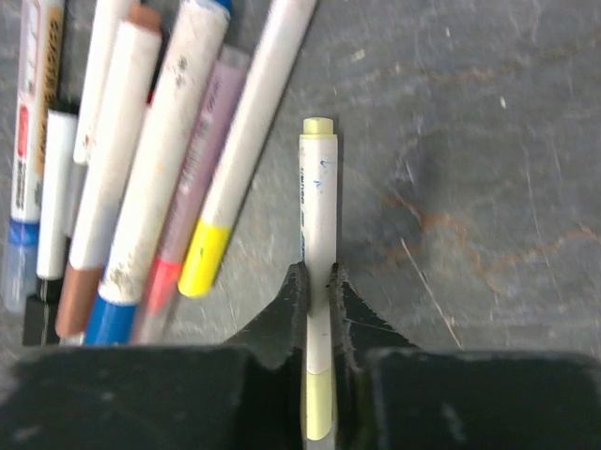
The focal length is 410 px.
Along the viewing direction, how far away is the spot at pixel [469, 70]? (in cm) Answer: About 13.0cm from the camera.
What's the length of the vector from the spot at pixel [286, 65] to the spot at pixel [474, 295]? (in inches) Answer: approx 4.1in
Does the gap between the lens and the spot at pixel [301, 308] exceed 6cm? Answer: yes
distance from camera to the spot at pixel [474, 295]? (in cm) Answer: I'd say 14.4cm.
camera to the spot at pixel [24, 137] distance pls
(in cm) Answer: Estimated at 15.7cm.
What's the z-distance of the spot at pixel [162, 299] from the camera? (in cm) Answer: Close to 16.2cm.
